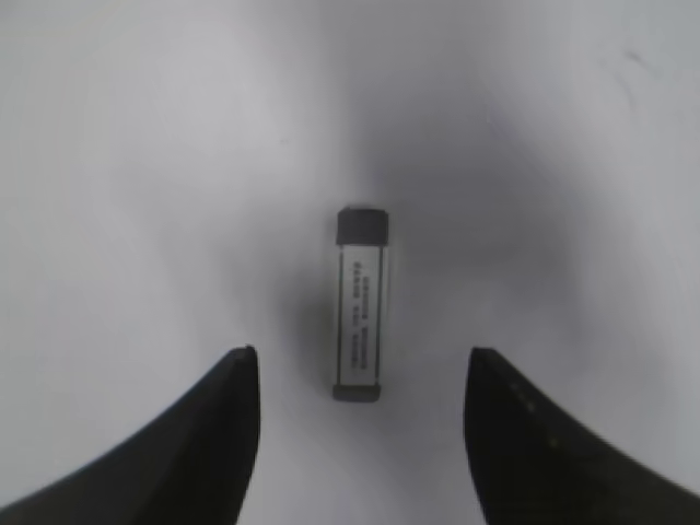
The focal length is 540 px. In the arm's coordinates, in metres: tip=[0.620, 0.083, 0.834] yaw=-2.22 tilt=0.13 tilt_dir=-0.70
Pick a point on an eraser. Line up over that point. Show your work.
Eraser: pixel (363, 301)
Spot straight below the gripper: (359, 323)
Gap right in the picture ≈ 0.001 m
Gap up in the picture ≈ 0.007 m
Picture right, in the arm's axes = (cos(yaw), sin(yaw)) = (cos(-2.22), sin(-2.22)) = (-0.605, -0.797)
Picture up, in the arm's axes = (-sin(yaw), cos(yaw)) = (0.797, -0.605)
Move = gap right · picture right + gap up · picture up = 0.001 · (-0.605, -0.797) + 0.007 · (0.797, -0.605) = (0.005, -0.005) m
New position = tip + move = (0.620, 0.083) + (0.005, -0.005) = (0.625, 0.078) m
Distance to move = √(0.005² + (-0.005)²) = 0.007 m
Lined up to begin with (within 0.02 m)? 0.007 < 0.02, so yes
